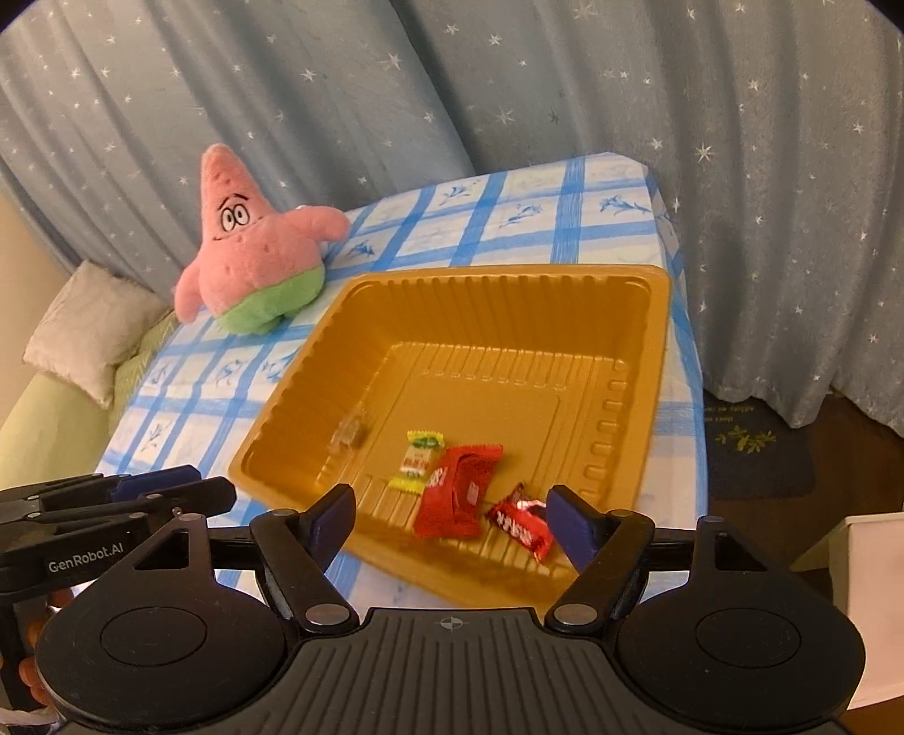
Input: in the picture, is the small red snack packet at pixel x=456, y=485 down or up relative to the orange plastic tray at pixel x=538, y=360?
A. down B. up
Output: A.
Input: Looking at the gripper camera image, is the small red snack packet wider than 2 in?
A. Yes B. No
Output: B.
